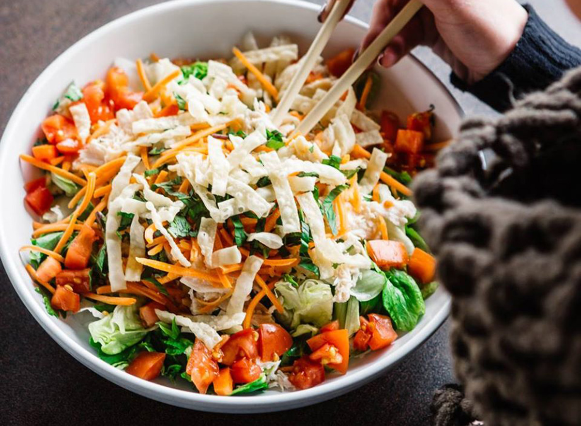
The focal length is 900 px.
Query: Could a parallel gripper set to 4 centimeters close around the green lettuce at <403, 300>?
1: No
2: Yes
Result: 2
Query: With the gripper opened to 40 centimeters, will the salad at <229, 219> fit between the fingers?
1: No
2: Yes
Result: 2
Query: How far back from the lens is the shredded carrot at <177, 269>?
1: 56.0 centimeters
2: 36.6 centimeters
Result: 1
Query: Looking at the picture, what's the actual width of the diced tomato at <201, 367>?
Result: 2.0 centimeters
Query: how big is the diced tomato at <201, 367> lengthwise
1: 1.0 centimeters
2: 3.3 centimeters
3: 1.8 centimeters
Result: 2
